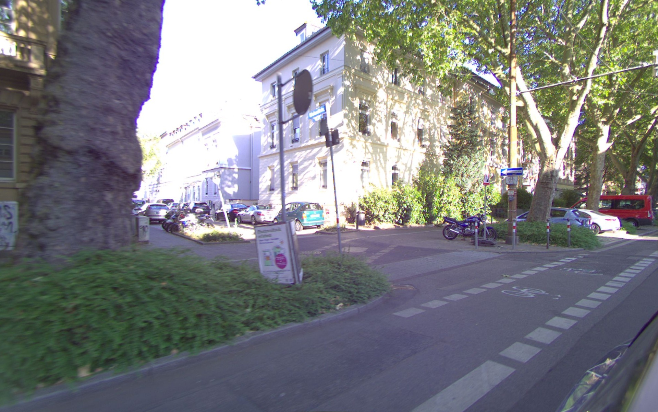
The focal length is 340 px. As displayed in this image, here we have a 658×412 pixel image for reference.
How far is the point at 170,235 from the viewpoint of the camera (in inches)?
574

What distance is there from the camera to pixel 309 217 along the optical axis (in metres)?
18.6

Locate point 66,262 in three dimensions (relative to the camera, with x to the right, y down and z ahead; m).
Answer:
(-2.73, 0.61, 3.60)

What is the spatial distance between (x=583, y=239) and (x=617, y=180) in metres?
73.4

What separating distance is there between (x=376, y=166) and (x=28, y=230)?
21225 millimetres

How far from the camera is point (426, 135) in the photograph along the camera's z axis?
2804cm

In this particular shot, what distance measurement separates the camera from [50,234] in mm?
3673

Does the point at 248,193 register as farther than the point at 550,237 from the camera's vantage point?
Yes

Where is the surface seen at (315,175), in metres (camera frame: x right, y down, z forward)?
(-0.68, -1.80, 24.01)

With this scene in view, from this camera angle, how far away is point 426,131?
28.1 meters

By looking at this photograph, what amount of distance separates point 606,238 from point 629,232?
627 cm

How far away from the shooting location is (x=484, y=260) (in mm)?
9800

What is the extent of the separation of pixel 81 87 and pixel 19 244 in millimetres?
1773

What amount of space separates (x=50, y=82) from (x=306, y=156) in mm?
21205

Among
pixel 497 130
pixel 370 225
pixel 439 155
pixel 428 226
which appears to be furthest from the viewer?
pixel 497 130

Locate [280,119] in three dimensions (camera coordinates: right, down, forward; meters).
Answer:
(-0.67, -1.19, 5.15)

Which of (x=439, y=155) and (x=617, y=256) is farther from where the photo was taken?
(x=439, y=155)

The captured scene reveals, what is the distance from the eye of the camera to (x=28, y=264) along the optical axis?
3.34 meters

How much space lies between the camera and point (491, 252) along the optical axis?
11.0 metres

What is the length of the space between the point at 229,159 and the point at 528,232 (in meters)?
33.1

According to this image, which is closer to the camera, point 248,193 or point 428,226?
point 428,226

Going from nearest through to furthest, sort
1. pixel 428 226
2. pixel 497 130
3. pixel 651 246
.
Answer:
pixel 651 246 → pixel 428 226 → pixel 497 130

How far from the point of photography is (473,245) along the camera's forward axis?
1233 centimetres
